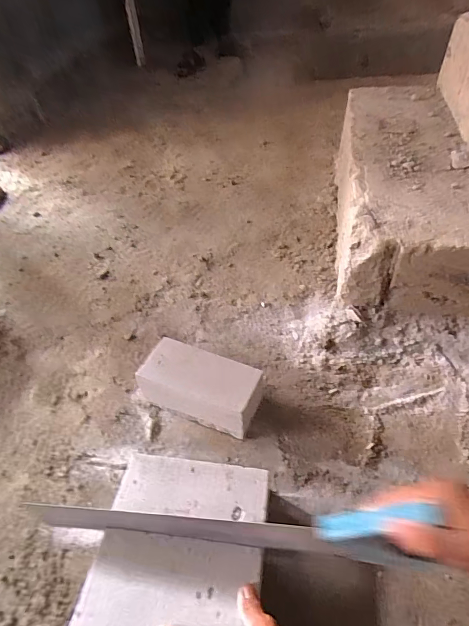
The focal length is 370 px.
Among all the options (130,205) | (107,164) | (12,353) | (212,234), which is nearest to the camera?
(12,353)

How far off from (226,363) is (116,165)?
3.471 ft

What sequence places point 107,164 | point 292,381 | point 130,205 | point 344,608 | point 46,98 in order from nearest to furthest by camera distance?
point 344,608, point 292,381, point 130,205, point 107,164, point 46,98

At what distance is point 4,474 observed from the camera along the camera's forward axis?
595 mm

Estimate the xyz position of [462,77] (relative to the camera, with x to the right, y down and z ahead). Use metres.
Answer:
(0.558, -0.577, 0.895)

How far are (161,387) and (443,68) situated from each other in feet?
3.755

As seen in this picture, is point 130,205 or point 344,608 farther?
point 130,205

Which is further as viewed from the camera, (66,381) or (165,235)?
(165,235)

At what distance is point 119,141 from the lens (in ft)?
4.864

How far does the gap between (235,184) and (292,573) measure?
3.401 ft

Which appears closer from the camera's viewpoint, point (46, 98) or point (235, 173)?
point (235, 173)

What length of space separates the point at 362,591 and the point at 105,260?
2.816 ft

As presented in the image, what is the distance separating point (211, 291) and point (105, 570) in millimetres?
555

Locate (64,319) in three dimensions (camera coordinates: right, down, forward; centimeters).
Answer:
(-38.6, 1.4, 83.2)

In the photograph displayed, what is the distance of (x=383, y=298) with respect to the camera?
0.690 m

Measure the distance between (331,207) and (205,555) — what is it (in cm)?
87.3

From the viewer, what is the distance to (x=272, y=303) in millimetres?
800

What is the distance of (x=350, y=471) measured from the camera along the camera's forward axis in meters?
0.547

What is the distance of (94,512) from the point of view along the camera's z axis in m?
0.428

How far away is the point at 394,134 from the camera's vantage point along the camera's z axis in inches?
35.40

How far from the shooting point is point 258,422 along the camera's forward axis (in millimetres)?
613

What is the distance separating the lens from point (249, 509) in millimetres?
460

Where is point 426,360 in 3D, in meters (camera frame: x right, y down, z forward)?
(0.347, 0.086, 0.661)
